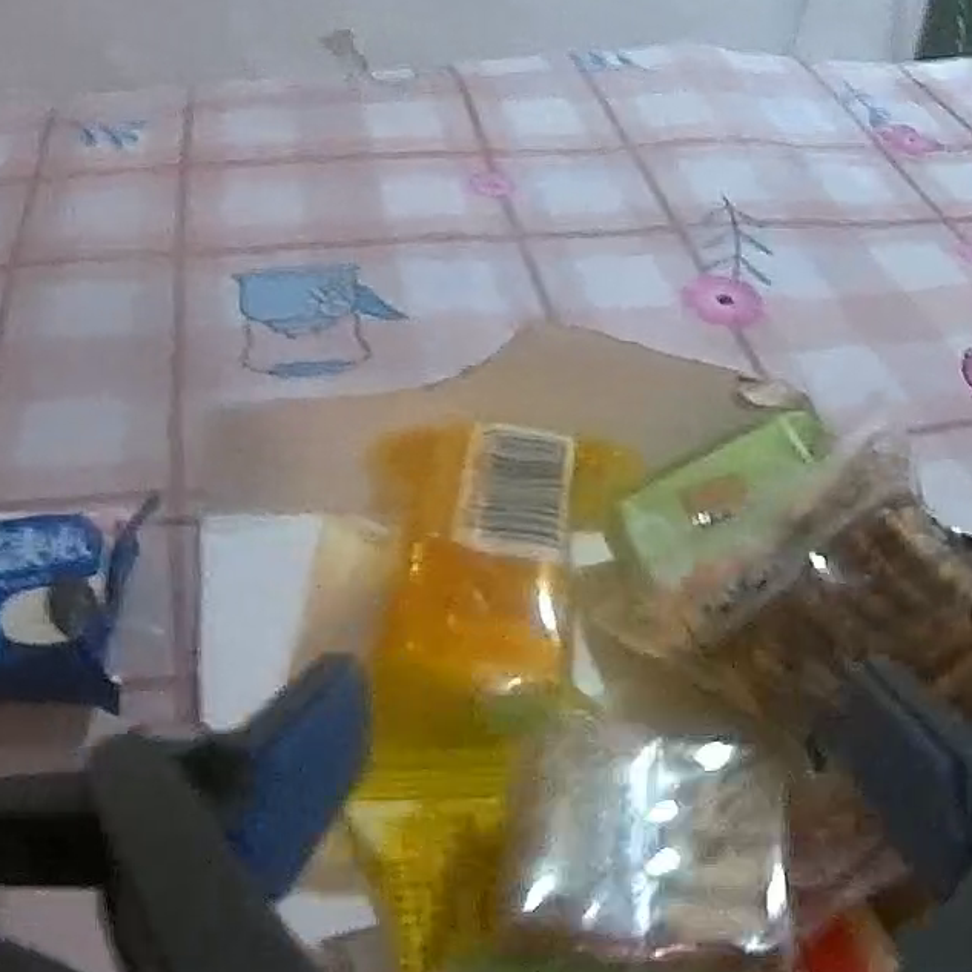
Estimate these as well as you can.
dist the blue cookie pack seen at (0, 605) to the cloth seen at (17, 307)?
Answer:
~16.5 centimeters
